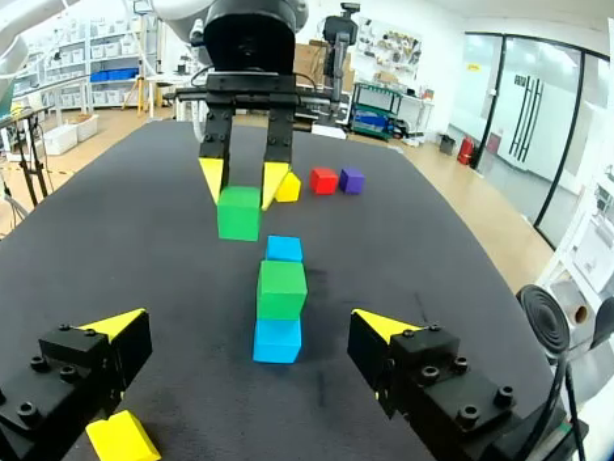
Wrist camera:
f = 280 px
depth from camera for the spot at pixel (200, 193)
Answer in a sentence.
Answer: From where the picture was taken, the spot at pixel (200, 193) is about 35.8 cm away.
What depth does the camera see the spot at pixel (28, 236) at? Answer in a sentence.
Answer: The distance from the camera to the spot at pixel (28, 236) is 20.4 cm.
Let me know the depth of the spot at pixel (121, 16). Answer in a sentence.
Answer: The depth of the spot at pixel (121, 16) is 255.9 cm.
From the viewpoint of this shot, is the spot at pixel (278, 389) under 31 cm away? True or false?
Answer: True.
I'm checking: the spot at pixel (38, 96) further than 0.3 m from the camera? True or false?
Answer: True.
